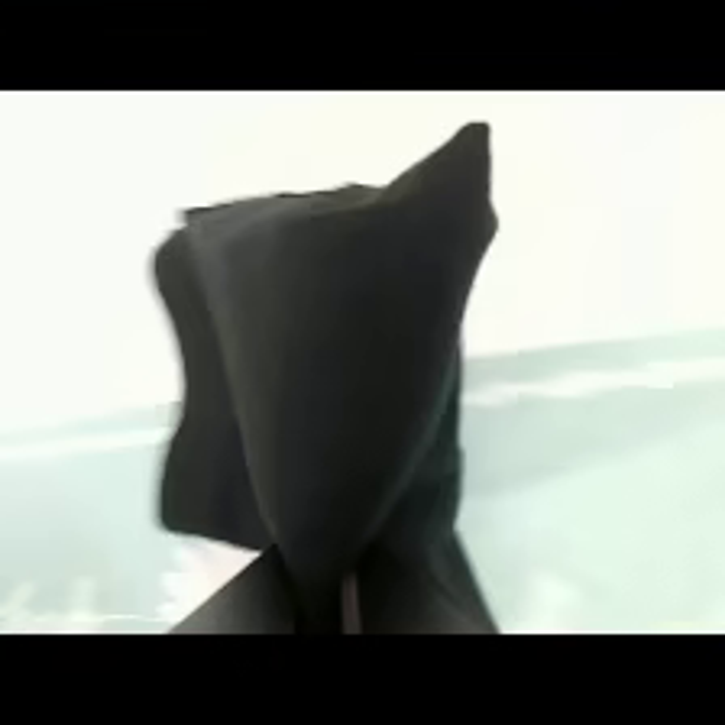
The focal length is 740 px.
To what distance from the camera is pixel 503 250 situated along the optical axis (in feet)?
1.093

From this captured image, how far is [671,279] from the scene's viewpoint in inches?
11.76

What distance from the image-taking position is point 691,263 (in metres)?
0.294

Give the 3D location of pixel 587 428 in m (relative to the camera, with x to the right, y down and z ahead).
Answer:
(0.120, 0.011, 0.326)

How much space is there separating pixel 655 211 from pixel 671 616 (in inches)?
6.70

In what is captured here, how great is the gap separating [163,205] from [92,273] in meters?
0.072

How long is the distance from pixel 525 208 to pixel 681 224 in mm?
62

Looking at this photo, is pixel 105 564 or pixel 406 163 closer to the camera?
pixel 406 163

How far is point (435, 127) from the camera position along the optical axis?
0.341 meters

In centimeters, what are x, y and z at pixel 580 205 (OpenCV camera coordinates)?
(11.2, -8.3, 31.2)

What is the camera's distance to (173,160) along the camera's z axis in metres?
0.429

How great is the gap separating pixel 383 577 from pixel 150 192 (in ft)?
1.131

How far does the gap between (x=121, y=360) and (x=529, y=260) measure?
0.261 meters

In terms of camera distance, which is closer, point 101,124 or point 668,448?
point 668,448

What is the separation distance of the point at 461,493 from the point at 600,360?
90 mm

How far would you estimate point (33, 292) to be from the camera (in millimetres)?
505

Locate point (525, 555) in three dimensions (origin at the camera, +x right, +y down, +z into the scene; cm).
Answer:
(9.9, 7.1, 34.8)

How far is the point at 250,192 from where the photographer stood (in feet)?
1.314

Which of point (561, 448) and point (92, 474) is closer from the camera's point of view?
point (561, 448)

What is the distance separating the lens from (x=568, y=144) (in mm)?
311

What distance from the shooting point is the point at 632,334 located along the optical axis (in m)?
0.310
